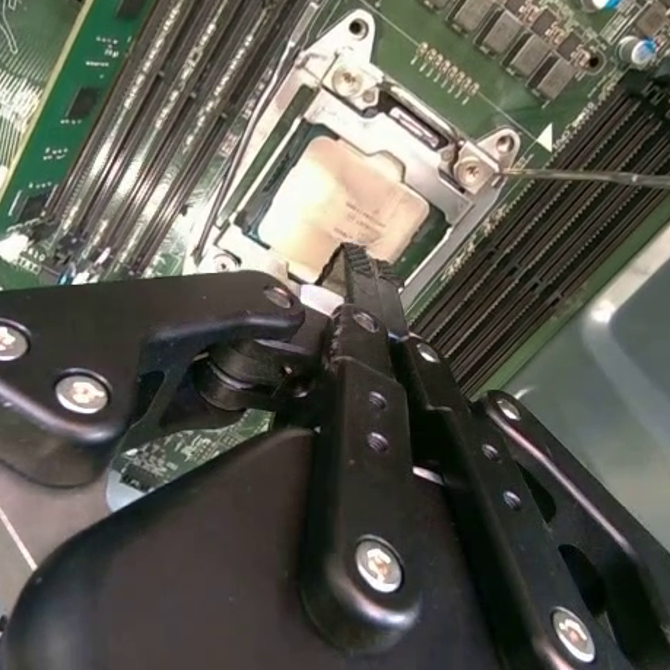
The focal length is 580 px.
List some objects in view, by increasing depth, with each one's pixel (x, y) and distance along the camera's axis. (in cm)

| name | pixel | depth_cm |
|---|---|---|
| silver capacitor | [635, 51] | 15.8 |
| metal CPU socket | [336, 193] | 17.6 |

